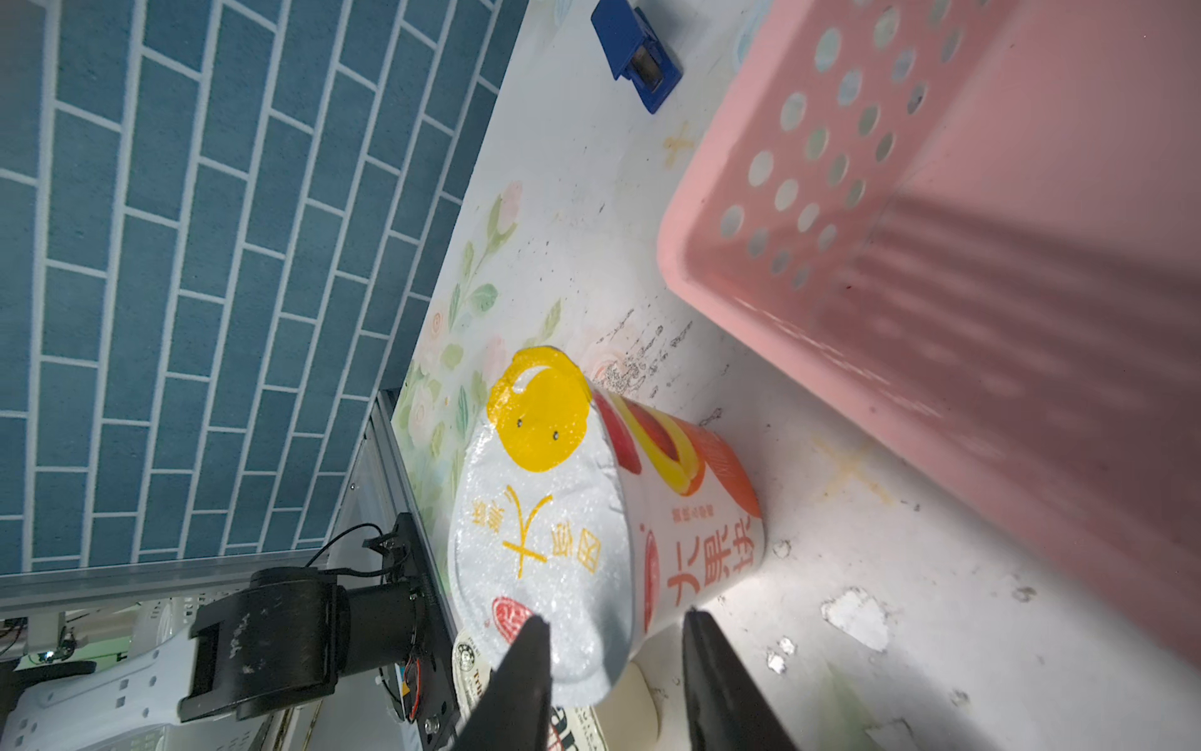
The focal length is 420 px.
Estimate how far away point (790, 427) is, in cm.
17.1
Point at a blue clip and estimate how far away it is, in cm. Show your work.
Pixel: (635, 53)
Opposite edges: (610, 67), (657, 37)
Span in pixels = √((657 - 610)² + (67 - 37)²) = 56 px
Real span ≈ 3.2 cm
Distance from the camera = focal length · real span / span in pixels = 420 · 3.2 / 56 = 24.0 cm
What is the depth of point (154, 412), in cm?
45.9
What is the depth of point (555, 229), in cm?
31.7
